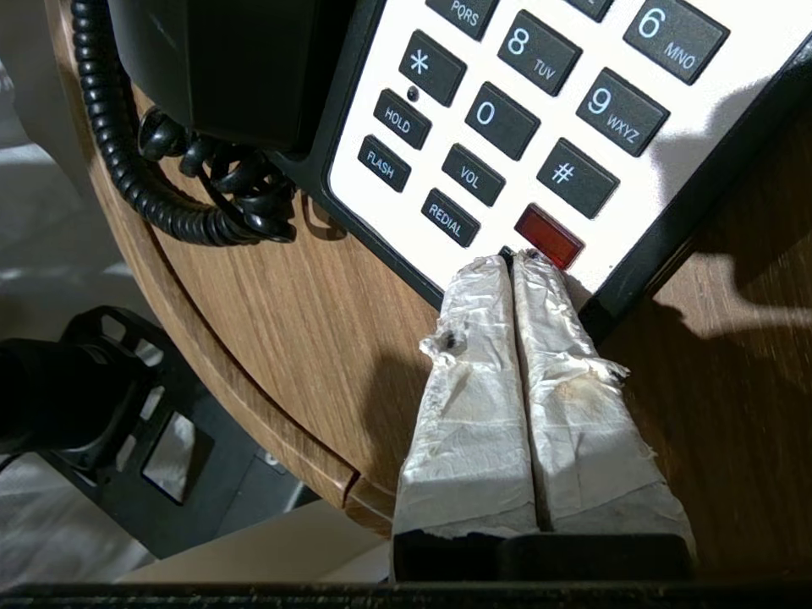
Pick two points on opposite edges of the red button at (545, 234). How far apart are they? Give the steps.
Actual size ≈ 1.5 cm
Edge pixels: (522, 214), (574, 259)
Size in pixels = √((574 - 522)² + (259 - 214)²) = 69 px
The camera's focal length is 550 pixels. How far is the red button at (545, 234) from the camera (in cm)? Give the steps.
Depth = focal length × actual size / size in pixels = 550 × 1.5 / 69 = 12.0 cm
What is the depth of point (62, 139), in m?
0.444
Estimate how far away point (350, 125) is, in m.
0.141
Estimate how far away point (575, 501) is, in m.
0.077
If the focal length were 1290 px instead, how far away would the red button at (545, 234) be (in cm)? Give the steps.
Depth = focal length × actual size / size in pixels = 1290 × 1.5 / 69 = 28.0 cm
